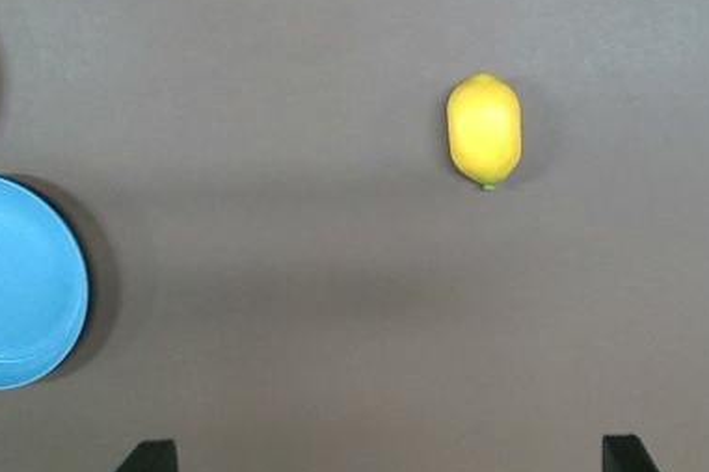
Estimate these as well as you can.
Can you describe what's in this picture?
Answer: A yellow lemon and part of a round blue dish sit on a plain grey surface, with two dark gripper tips at the bottom edge.
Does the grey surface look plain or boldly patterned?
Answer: Mostly plain
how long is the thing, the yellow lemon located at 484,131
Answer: Approx. 9.1 centimetres.
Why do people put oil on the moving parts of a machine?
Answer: Oil reduces friction, so the parts move smoothly and wear out more slowly.
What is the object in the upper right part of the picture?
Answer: It is a yellow lemon.
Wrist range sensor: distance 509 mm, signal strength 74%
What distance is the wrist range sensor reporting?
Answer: 509 mm
